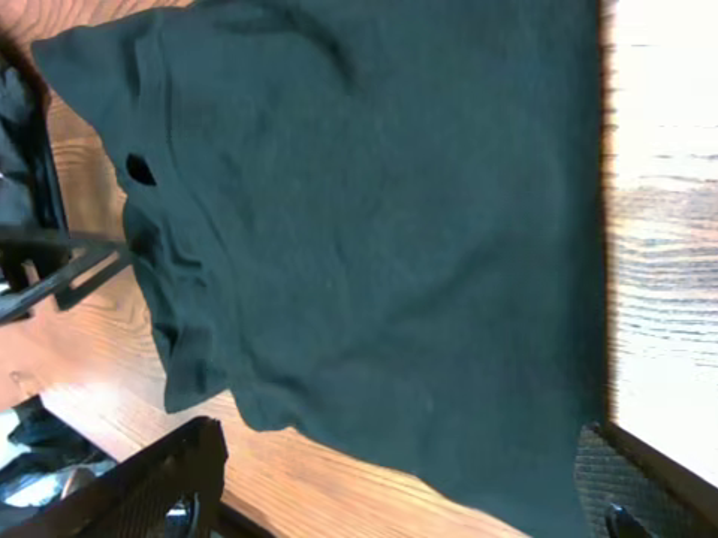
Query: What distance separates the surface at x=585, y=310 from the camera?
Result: 188mm.
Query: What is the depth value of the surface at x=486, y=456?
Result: 236mm.
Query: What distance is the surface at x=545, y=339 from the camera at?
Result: 202mm.
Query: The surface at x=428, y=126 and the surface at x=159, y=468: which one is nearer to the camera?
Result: The surface at x=159, y=468.
